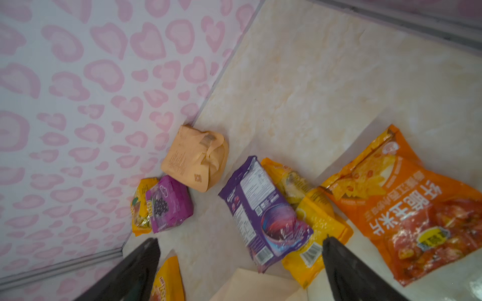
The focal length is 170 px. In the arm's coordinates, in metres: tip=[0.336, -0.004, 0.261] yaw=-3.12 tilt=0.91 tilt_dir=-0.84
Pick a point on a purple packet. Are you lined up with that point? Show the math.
Purple packet: pixel (275, 234)
Going straight down, the gripper lands at: (329, 206)
Offset right in the image ≈ -0.074 m
Offset up in the image ≈ -0.042 m
Image right, in the arm's axes = (cos(yaw), sin(yaw)) = (cos(-3.12), sin(-3.12)) = (-1.000, -0.022)
Image up, in the arm's axes = (-sin(yaw), cos(yaw)) = (0.022, -1.000)
Move = offset right × image right + offset up × image up = -0.074 × (-1.000, -0.022) + (-0.042) × (0.022, -1.000) = (0.073, 0.044) m
Target = tip + move = (0.336, -0.004) + (0.073, 0.044) = (0.409, 0.040) m
Distance to move = √(0.073² + 0.044²) = 0.085 m
Lined up (within 0.02 m)? 0.085 ≥ 0.02, so no
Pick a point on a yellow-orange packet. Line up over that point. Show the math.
Yellow-orange packet: pixel (415, 211)
Going straight down, the gripper lands at: (329, 206)
Offset right in the image ≈ 0.094 m
Offset up in the image ≈ 0.002 m
Image right, in the arm's axes = (cos(yaw), sin(yaw)) = (cos(-3.12), sin(-3.12)) = (-1.000, -0.022)
Image up, in the arm's axes = (-sin(yaw), cos(yaw)) = (0.022, -1.000)
Move = offset right × image right + offset up × image up = 0.094 × (-1.000, -0.022) + 0.002 × (0.022, -1.000) = (-0.094, -0.004) m
Target = tip + move = (0.336, -0.004) + (-0.094, -0.004) = (0.242, -0.008) m
Distance to move = √((-0.094)² + (-0.004)²) = 0.094 m
Lined up before moving (within 0.02 m)? 0.094 ≥ 0.02, so no
